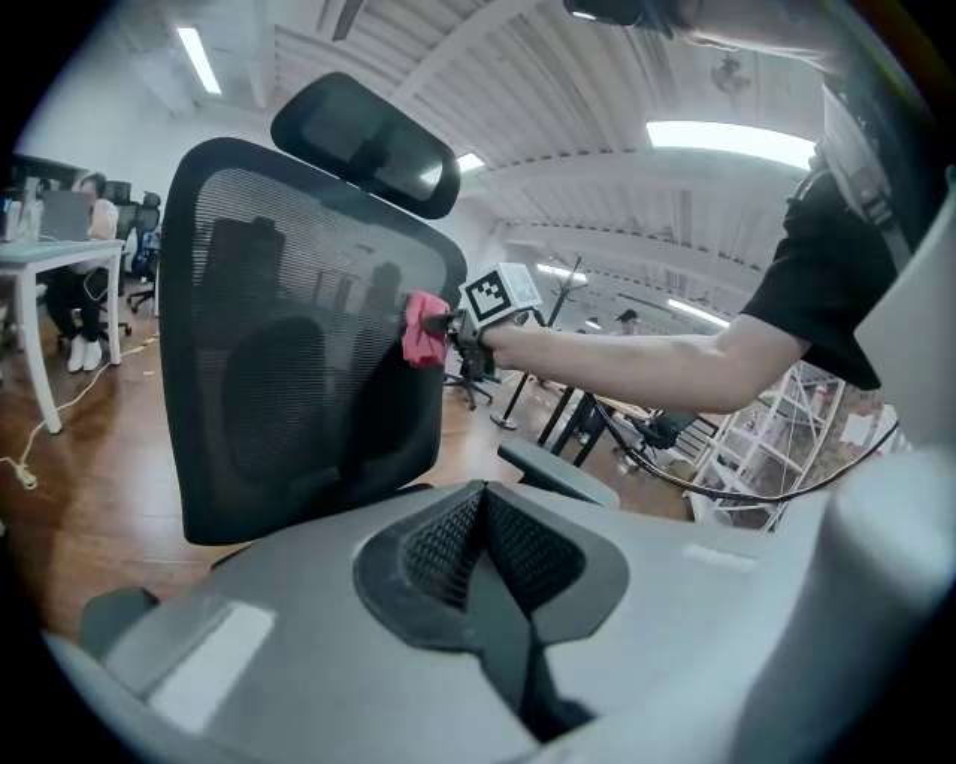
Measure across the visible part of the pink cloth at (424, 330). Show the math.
Real size ≈ 12.6 cm
Opposite edges: (422, 368), (427, 295)
Size in the image = sqrt((427 - 422)^2 + (368 - 295)^2) = 73 px
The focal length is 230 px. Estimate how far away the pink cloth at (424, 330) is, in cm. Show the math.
Distance = focal length * real size / size in the image = 230 * 12.6 / 73 = 39.7 cm
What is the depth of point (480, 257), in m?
4.052
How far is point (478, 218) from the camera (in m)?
3.670
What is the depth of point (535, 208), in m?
3.079
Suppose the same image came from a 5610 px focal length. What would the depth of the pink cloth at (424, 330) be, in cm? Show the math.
Distance = focal length * real size / size in the image = 5610 * 12.6 / 73 = 968.3 cm
